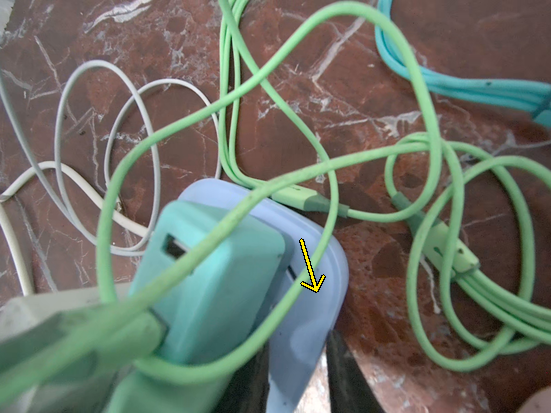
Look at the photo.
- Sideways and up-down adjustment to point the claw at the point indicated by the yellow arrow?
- Shift it 1.0 centimetres right and 1.8 centimetres up.
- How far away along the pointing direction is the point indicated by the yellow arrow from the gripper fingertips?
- 0.7 centimetres forward.
